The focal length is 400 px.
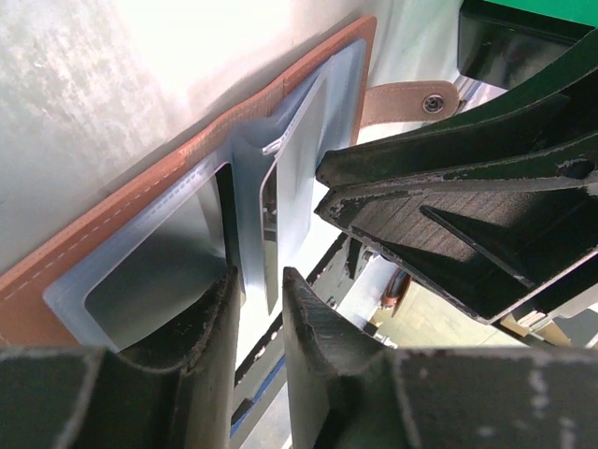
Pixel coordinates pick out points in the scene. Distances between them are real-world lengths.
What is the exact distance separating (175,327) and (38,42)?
60 mm

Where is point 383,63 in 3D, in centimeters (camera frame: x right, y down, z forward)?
(4.1, -7.9, 20.0)

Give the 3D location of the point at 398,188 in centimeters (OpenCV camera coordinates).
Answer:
(3.5, -1.3, 14.5)

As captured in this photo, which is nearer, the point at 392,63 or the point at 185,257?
the point at 185,257

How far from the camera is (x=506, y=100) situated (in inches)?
6.82

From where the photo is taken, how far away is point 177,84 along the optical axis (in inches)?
3.55

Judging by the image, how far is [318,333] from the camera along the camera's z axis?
3.34 inches

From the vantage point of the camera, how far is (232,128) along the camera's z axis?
4.45 inches

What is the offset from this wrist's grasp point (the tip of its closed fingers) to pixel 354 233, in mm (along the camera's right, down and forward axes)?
(36, -15, 8)

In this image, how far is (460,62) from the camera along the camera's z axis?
1.105ft

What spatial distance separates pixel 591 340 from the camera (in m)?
0.925

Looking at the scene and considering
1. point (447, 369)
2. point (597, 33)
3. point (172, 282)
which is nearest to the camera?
point (447, 369)

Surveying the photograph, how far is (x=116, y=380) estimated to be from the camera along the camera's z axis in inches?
1.27

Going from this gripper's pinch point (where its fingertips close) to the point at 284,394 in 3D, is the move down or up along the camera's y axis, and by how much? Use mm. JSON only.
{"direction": "down", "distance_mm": 145}

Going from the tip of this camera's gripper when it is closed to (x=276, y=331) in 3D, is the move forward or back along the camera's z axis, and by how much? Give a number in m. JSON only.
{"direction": "forward", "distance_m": 0.119}

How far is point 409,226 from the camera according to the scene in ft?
0.510

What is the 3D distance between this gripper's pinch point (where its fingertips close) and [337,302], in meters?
0.238

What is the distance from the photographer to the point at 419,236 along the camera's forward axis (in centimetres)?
15.8

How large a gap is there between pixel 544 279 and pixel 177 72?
142mm

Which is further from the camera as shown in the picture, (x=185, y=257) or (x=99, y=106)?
(x=185, y=257)

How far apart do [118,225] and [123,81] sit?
1.29 inches

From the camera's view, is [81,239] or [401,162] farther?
[401,162]

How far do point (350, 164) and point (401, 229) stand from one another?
35mm

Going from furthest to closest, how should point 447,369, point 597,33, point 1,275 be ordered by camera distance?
point 597,33, point 1,275, point 447,369

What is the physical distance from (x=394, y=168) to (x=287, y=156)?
0.061 m

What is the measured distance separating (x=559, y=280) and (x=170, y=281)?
148 millimetres

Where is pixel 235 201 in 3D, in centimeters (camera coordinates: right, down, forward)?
(-2.0, -0.7, 12.6)
